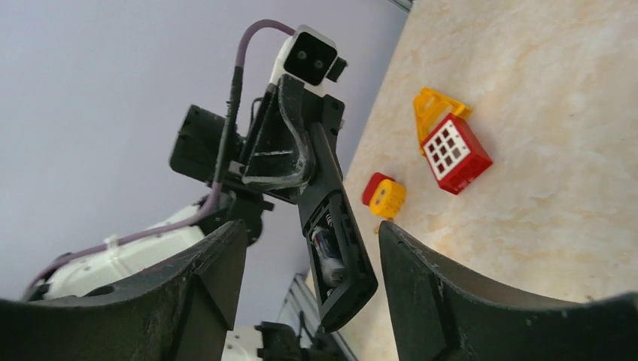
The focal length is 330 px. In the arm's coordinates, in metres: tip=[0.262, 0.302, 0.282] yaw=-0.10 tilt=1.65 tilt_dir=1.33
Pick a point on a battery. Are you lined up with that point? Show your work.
Battery: at (333, 268)
Where the gripper would land if lowered vertically: (341, 239)
Error right in the picture ≈ -0.006 m
Error up in the picture ≈ -0.014 m
Picture right, in the arm's axes = (cos(yaw), sin(yaw)) = (cos(-0.10), sin(-0.10)) = (0.995, -0.100)
Picture up, in the arm's axes = (-sin(yaw), cos(yaw)) = (0.100, 0.995)
Move = error right × picture right + error up × picture up = -0.006 × (0.995, -0.100) + (-0.014) × (0.100, 0.995) = (-0.007, -0.013) m
Target = tip + move = (0.262, 0.302) + (-0.007, -0.013) = (0.255, 0.289) m
Length of the move = √((-0.007)² + (-0.013)²) = 0.015 m
Lined up (within 0.02 m)? 0.015 < 0.02, so yes
